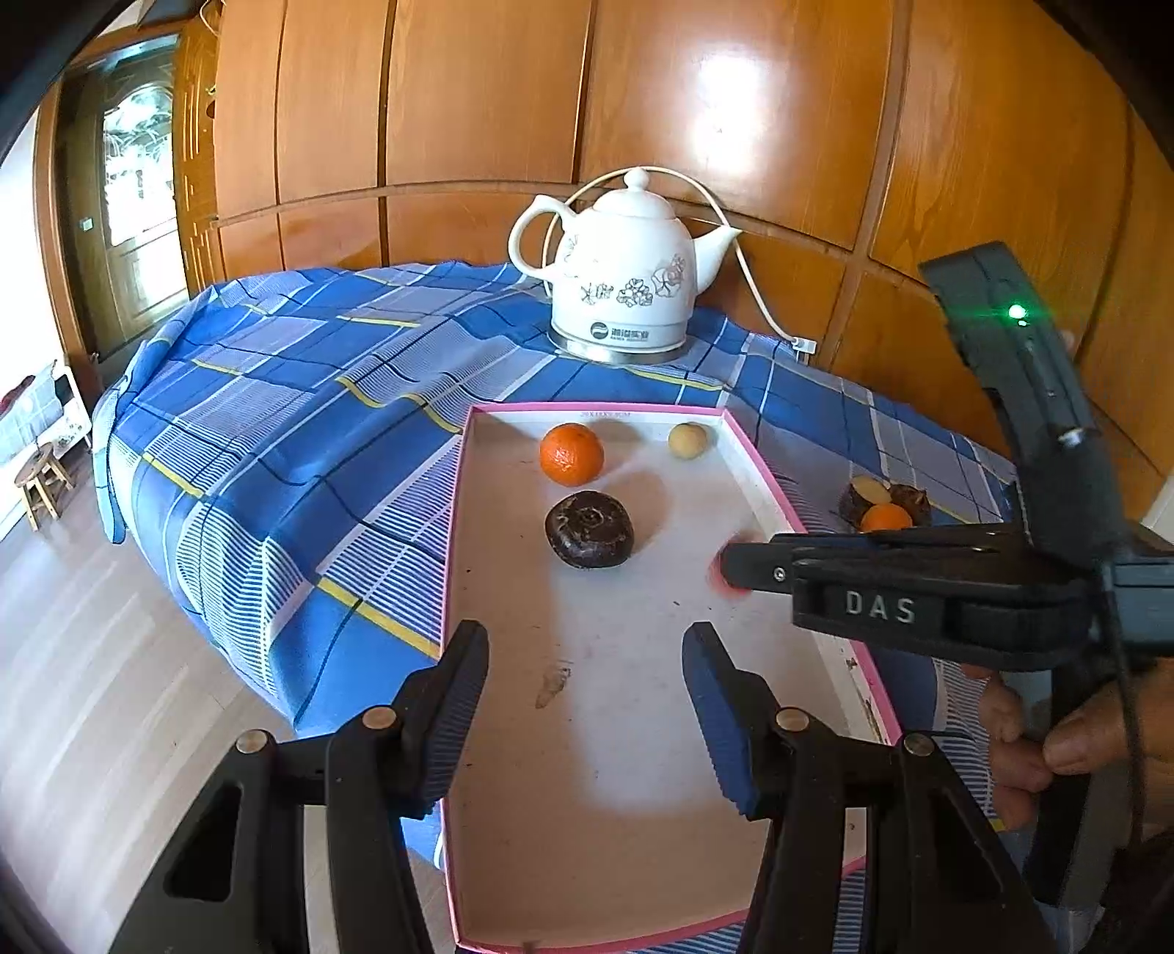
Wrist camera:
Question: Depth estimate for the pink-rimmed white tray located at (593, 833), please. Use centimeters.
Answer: It's 14.2cm away.

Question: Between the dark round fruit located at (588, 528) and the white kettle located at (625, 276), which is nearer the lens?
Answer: the dark round fruit

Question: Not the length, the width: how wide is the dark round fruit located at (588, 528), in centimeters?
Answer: Around 4.4cm, I'd say.

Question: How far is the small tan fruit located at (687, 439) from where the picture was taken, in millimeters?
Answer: The depth is 303mm.

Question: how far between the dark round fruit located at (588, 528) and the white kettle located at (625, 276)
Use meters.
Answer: ~0.267m

